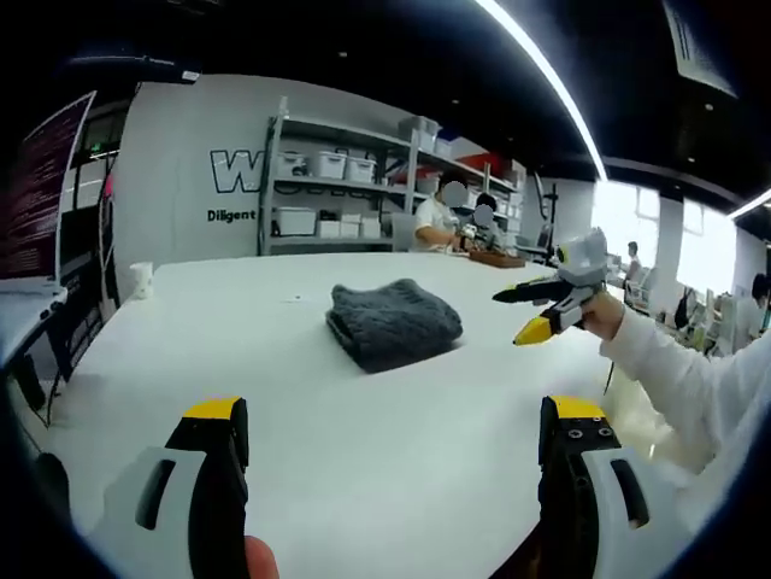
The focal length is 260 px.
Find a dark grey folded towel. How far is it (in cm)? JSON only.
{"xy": [394, 320], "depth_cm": 36.4}
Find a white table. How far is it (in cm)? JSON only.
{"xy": [362, 483], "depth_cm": 16.2}
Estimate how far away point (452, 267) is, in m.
1.190
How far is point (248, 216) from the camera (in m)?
2.313
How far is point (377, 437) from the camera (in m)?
0.216
